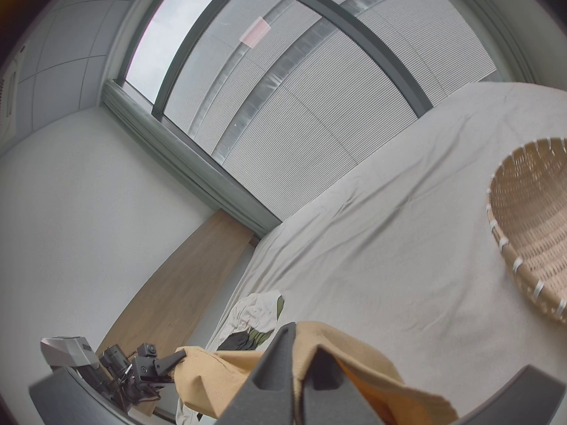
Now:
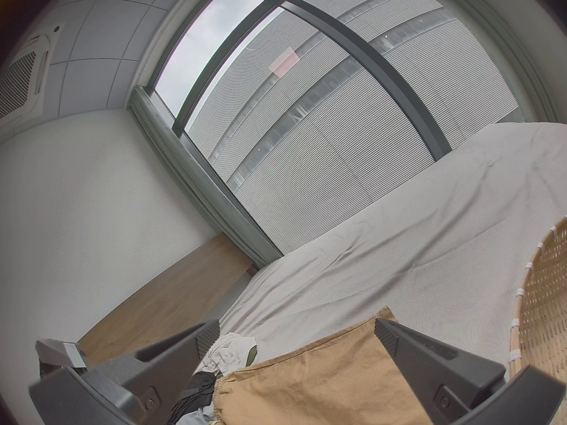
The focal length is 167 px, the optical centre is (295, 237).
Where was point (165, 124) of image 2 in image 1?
[145, 111]
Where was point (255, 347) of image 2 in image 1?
[281, 297]
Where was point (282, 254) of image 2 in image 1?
[281, 220]
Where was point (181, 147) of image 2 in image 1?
[165, 131]
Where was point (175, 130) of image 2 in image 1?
[155, 116]
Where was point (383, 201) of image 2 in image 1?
[373, 156]
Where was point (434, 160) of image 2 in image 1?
[417, 117]
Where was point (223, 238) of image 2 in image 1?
[221, 214]
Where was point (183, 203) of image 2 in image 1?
[175, 187]
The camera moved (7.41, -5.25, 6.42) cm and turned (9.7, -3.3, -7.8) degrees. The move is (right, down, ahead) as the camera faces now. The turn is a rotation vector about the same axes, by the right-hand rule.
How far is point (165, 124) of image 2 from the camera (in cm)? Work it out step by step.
Same point in image 1: (145, 111)
Lens distortion: too large to triangulate
Depth by eye ≈ 109.9 cm
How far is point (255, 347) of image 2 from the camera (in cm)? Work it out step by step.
Same point in image 1: (281, 297)
Lens distortion: too large to triangulate
Depth by eye ≈ 46.5 cm
